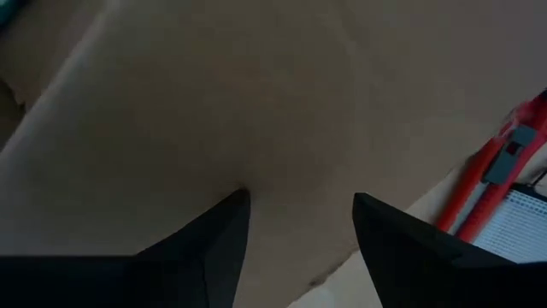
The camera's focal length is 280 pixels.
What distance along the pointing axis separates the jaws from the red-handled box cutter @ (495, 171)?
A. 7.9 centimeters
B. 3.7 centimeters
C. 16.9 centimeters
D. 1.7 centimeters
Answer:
A.
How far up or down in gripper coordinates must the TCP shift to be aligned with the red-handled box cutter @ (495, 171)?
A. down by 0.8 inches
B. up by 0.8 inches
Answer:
A.
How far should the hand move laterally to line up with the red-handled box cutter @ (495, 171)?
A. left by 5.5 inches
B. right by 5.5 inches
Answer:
B.
